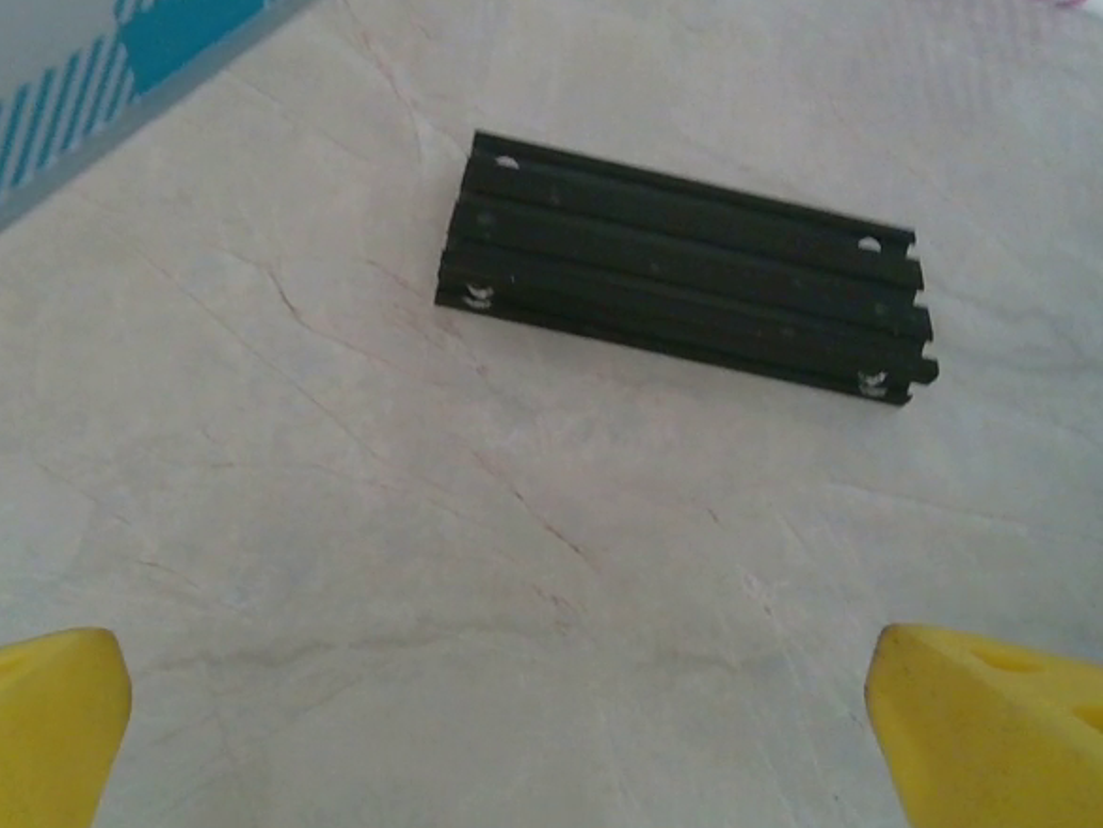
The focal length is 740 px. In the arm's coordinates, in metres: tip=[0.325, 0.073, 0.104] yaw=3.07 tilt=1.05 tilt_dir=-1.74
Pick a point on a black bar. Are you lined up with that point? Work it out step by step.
Black bar: pixel (689, 286)
Where the gripper would land if lowered vertically: (431, 761)
Error right in the picture ≈ 0.069 m
Error up in the picture ≈ 0.125 m
Picture right, in the arm's axes = (cos(yaw), sin(yaw)) = (cos(3.07), sin(3.07)) = (-0.997, 0.072)
Picture up, in the arm's axes = (-sin(yaw), cos(yaw)) = (-0.072, -0.997)
Move = error right × picture right + error up × picture up = 0.069 × (-0.997, 0.072) + 0.125 × (-0.072, -0.997) = (-0.078, -0.120) m
New position = tip + move = (0.325, 0.073) + (-0.078, -0.120) = (0.247, -0.047) m
Distance to move = √((-0.078)² + (-0.120)²) = 0.143 m
Lined up (within 0.02 m)? 0.143 ≥ 0.02, so no
